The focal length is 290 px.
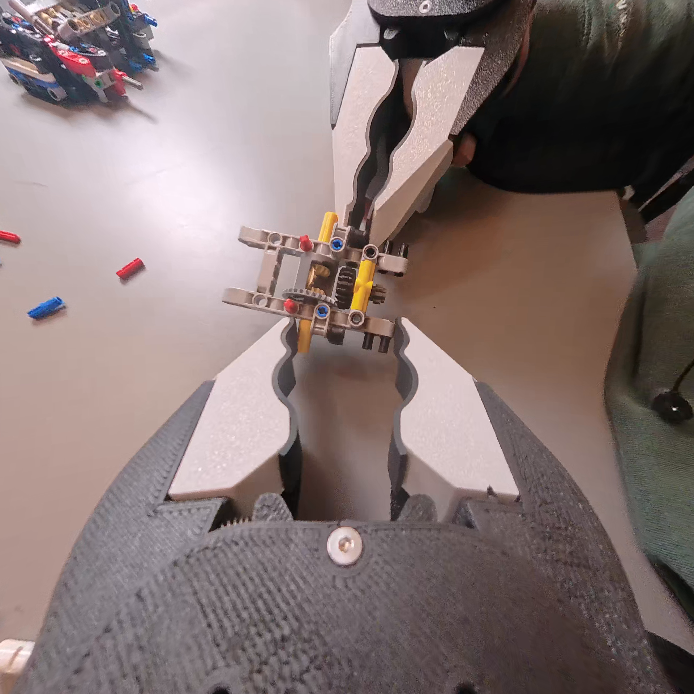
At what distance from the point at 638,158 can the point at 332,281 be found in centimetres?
30.6

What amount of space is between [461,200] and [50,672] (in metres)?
0.291

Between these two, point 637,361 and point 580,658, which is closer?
point 580,658

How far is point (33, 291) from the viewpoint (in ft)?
0.535

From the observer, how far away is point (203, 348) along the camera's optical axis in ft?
0.534

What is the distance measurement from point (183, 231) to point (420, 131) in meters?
0.155

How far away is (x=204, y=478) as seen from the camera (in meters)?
0.064

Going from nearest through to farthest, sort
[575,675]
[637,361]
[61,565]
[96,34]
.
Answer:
1. [575,675]
2. [61,565]
3. [637,361]
4. [96,34]

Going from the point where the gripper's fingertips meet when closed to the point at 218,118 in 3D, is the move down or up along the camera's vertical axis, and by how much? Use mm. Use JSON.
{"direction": "up", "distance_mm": 174}

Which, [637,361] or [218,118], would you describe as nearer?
[637,361]

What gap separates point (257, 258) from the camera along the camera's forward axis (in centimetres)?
19.1

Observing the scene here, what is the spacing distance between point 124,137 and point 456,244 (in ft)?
0.859

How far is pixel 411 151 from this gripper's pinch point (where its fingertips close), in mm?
86

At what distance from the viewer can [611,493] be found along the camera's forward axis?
15.9 centimetres

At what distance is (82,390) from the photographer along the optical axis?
146mm

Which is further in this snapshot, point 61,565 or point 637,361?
point 637,361

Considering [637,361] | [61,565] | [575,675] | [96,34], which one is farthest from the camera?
[96,34]

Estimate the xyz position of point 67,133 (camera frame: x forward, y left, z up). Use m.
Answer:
(0.213, 0.204, 0.156)

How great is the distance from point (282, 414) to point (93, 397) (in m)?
0.127

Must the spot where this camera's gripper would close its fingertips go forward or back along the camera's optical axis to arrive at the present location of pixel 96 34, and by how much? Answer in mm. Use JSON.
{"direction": "forward", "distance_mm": 76}

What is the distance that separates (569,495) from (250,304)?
0.445 ft

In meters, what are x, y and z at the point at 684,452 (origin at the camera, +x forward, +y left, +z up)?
(0.144, -0.167, -0.052)

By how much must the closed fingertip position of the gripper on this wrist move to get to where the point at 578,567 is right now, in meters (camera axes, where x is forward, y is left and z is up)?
(-0.102, -0.041, -0.053)

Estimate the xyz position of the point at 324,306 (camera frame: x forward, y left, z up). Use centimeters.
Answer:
(13.6, 1.1, 1.9)

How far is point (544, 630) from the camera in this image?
0.136ft

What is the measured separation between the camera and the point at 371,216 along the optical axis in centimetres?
14.5

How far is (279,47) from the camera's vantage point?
295 millimetres
